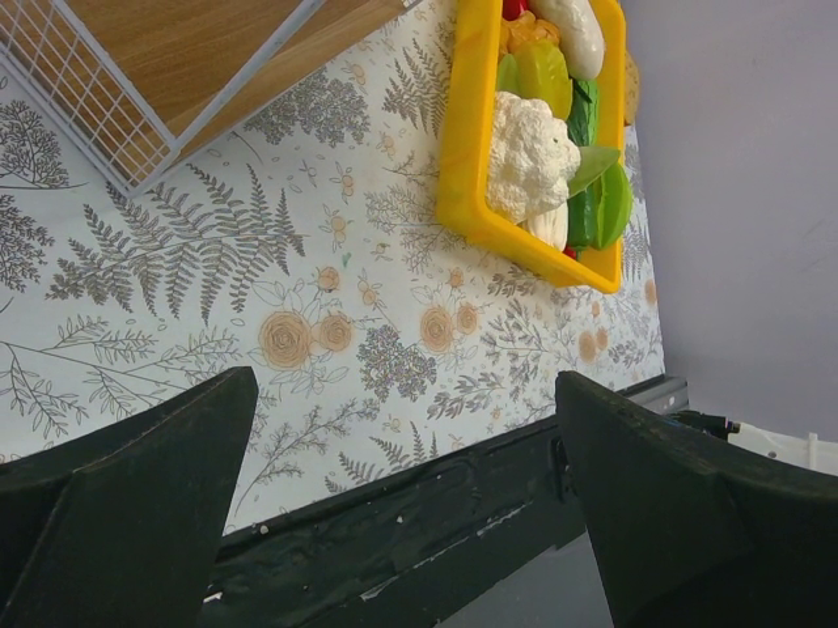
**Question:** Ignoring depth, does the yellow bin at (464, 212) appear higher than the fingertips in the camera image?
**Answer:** yes

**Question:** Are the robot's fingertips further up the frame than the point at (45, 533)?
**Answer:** yes

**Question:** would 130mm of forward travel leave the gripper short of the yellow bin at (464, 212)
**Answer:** yes

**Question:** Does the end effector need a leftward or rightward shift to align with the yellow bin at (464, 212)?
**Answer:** right

